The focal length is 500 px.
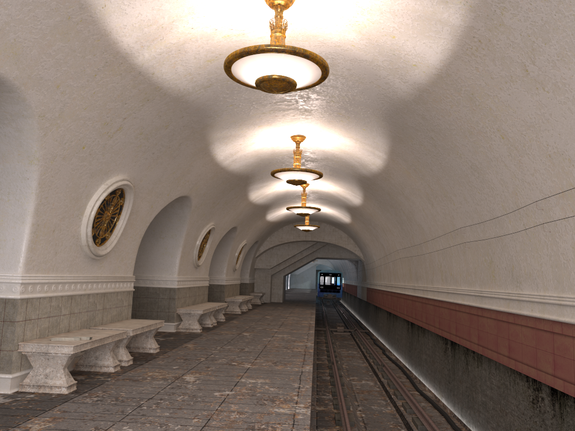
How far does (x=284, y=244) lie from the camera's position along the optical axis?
81.1ft

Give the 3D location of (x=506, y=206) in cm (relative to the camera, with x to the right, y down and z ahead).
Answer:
(260, -10, 591)

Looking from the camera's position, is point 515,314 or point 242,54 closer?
point 242,54

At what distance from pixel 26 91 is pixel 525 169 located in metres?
4.87

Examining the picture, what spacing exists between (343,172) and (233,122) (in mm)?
4393

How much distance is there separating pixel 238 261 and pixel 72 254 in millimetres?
13004

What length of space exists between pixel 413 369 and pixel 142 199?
842 centimetres

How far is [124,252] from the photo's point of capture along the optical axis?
8.09 m

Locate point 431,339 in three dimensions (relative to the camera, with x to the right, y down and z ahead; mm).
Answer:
(3137, 2697, 10847)

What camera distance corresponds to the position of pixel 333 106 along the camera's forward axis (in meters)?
7.72

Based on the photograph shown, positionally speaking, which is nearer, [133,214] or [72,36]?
[72,36]

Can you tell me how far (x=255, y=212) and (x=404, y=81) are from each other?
1105cm

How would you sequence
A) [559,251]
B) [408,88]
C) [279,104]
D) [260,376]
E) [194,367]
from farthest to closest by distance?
[279,104] > [194,367] > [260,376] > [408,88] > [559,251]

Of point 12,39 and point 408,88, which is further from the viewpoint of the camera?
point 408,88

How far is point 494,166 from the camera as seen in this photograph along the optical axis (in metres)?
5.76

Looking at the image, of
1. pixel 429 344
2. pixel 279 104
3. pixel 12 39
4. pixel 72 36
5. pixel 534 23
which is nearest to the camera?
pixel 534 23

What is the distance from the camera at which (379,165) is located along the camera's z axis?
975cm

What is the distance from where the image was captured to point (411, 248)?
1203cm

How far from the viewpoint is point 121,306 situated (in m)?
8.07

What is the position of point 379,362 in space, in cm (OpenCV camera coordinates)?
(253, 404, 1370)

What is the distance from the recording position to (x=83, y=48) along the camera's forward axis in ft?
15.0

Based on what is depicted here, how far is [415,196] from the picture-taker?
9513 mm

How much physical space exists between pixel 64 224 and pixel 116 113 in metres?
1.51
